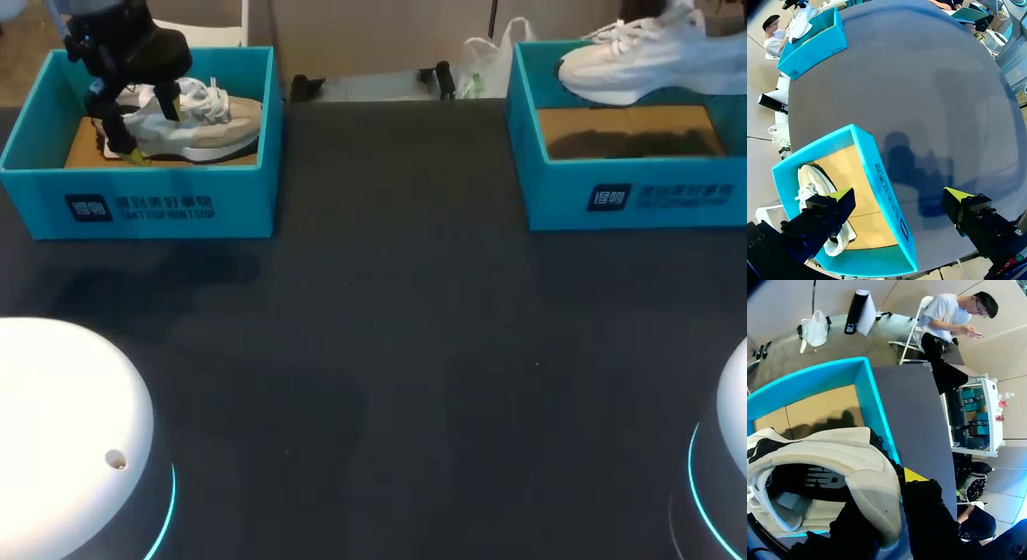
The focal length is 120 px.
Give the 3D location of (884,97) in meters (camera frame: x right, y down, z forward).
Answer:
(-0.008, -0.127, 0.356)

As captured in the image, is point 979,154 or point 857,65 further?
point 857,65

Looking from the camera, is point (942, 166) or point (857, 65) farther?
point (857, 65)

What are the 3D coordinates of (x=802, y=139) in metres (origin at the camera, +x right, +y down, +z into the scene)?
(-0.312, -0.003, 0.377)

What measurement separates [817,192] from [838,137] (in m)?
0.19

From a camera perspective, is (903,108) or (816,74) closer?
(903,108)

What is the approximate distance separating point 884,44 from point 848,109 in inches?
11.92

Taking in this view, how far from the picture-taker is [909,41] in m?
0.37

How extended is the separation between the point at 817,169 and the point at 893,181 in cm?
22.6

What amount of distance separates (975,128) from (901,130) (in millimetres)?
238

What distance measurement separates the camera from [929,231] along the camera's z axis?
0.30m

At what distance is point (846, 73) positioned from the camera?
383mm

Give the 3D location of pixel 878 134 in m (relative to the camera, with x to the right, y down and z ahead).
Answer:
(-0.025, -0.016, 0.346)

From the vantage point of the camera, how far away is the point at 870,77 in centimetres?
37.0

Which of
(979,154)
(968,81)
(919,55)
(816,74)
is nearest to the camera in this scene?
(979,154)

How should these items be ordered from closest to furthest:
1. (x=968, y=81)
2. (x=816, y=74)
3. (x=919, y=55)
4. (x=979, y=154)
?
(x=979, y=154), (x=968, y=81), (x=919, y=55), (x=816, y=74)

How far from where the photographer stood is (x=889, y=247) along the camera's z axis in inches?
11.77

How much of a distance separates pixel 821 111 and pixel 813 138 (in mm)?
97

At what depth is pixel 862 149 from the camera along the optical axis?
21.2 centimetres

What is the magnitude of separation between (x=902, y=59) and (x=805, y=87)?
409mm

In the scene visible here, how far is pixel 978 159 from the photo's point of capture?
0.997 feet

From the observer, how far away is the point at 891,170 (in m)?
0.33

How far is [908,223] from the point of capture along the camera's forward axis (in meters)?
0.31
